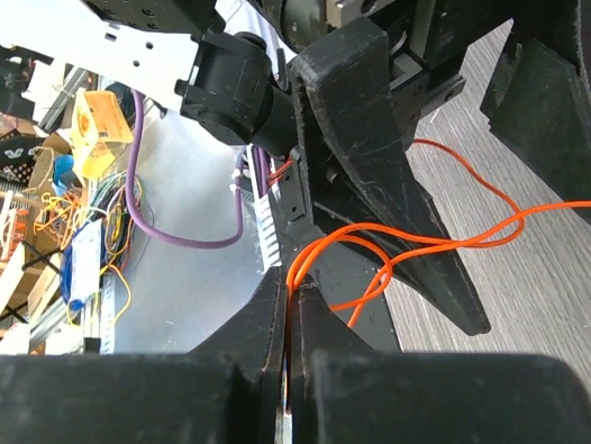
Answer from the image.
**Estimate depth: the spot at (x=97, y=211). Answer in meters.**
0.767 m from the camera.

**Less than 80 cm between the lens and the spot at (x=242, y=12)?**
Yes.

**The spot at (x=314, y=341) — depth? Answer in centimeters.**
About 8.3 cm from the camera.

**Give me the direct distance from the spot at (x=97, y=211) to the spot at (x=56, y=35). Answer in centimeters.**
The distance is about 47.4 cm.

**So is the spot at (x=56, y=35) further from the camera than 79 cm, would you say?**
No.

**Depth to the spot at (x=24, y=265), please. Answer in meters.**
Approximately 2.707 m.

